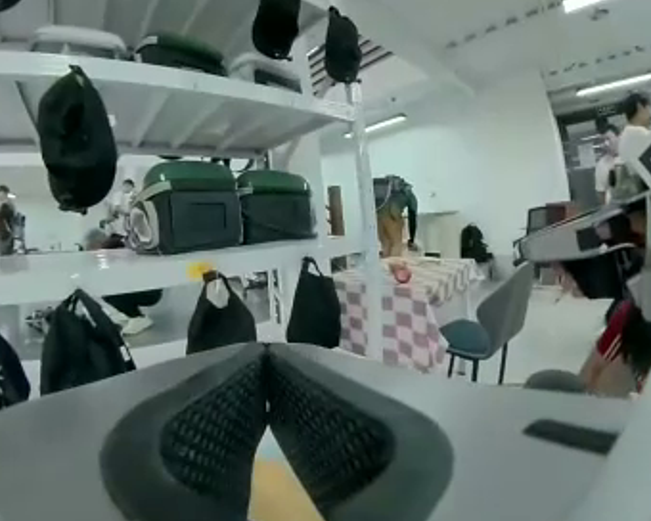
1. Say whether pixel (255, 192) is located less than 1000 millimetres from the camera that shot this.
yes
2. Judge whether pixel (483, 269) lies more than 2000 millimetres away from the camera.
yes
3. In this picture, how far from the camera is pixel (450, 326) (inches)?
Pixel (450, 326) sits about 66.0 inches away.
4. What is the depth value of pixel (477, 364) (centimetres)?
About 137.5 centimetres from the camera.
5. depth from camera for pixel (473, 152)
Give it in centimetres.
It's about 400.3 centimetres away.
